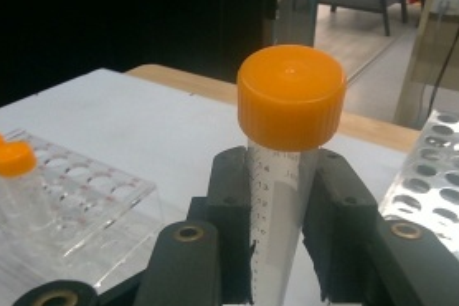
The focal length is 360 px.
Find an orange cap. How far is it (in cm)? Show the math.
Location: (291, 78)
Endpoints: (291, 45), (291, 151)
Apparent span = 151 - 45 = 106 px
Physical span ~ 1.9 cm
Distance = focal length * physical span / apparent span = 360 * 1.9 / 106 = 6.5 cm
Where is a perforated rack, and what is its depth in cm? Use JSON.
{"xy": [103, 202], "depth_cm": 24.0}
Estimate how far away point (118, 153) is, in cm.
41.2
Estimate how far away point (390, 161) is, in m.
0.400
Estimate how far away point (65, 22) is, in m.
1.119
